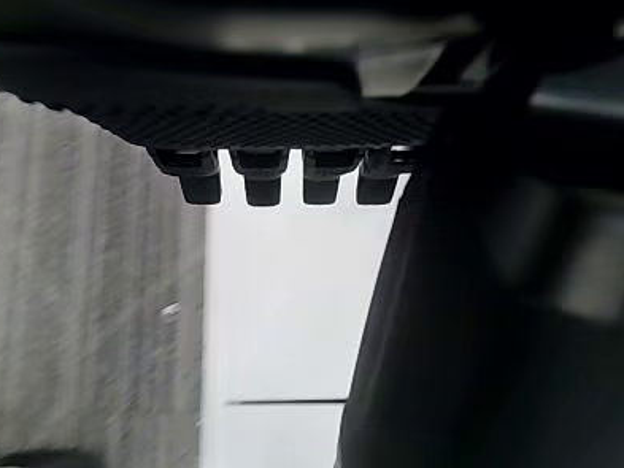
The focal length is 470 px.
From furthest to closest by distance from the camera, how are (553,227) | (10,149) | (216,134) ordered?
(10,149) > (216,134) > (553,227)

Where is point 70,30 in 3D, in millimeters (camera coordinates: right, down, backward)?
(-24, -20, -48)

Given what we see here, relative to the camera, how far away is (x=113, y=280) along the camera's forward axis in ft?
1.91

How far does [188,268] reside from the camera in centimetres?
62.6

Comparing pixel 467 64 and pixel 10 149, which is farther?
pixel 10 149

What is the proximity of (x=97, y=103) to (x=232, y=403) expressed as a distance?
0.45m

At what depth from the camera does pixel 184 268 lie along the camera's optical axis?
624mm

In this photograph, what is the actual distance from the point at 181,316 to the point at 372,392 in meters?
0.58

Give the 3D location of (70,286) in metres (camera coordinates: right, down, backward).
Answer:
(-0.296, 0.064, -0.558)

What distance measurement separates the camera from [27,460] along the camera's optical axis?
48.4 cm

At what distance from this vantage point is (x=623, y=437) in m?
0.05

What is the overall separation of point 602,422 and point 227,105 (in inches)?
2.19

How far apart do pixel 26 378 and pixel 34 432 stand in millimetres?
62

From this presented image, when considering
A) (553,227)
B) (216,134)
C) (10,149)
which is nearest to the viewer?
(553,227)

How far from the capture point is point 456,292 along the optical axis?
5.2 centimetres

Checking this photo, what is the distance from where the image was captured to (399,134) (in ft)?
0.22

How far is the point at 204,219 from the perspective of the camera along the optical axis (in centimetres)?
65.5

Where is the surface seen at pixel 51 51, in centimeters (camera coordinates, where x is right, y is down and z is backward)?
(-2.7, -1.9, -5.0)

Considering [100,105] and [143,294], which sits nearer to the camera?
[100,105]

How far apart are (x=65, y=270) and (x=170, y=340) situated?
15.4cm

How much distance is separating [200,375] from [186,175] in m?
0.52

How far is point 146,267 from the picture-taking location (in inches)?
23.76

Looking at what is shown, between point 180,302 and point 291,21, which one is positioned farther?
point 180,302
